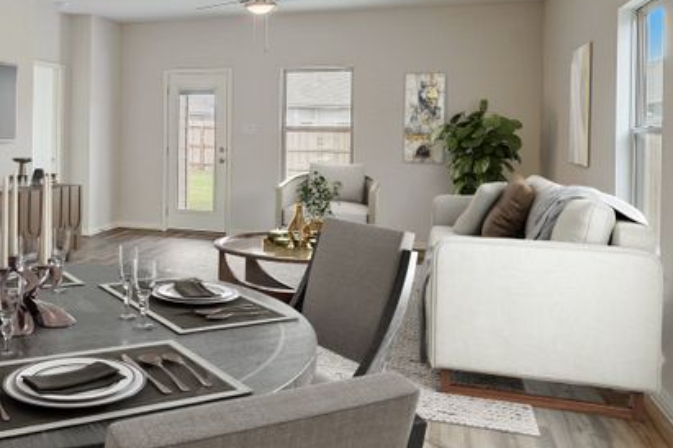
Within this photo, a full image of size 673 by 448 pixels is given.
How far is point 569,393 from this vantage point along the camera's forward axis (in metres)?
3.88

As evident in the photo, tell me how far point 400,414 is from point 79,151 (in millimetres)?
7540

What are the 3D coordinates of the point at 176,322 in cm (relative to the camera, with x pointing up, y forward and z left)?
(-23, 167, 38)

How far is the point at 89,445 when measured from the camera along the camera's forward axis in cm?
103

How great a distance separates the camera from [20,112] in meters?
6.25

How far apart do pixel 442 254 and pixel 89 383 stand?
2498 millimetres

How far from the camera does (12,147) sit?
20.2 feet

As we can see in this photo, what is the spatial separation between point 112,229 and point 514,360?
596 cm

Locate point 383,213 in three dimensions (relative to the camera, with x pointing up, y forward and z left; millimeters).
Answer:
(142, 8052, -464)

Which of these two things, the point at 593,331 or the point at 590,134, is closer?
the point at 593,331

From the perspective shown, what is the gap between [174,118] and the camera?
832 centimetres

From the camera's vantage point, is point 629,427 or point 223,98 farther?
point 223,98

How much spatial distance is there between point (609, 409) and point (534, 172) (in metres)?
4.64

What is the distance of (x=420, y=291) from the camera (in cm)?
499

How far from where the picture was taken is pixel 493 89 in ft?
25.5

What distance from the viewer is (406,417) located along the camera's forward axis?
0.86 m

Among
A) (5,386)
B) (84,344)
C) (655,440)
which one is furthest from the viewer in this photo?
(655,440)

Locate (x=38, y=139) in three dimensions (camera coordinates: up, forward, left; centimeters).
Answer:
(90, 730, 327)

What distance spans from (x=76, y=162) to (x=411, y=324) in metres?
4.57

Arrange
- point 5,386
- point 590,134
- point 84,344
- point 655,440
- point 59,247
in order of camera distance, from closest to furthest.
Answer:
point 5,386
point 84,344
point 59,247
point 655,440
point 590,134

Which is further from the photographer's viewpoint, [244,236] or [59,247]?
[244,236]

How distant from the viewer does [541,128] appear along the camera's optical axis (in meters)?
7.75

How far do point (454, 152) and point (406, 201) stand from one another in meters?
1.05
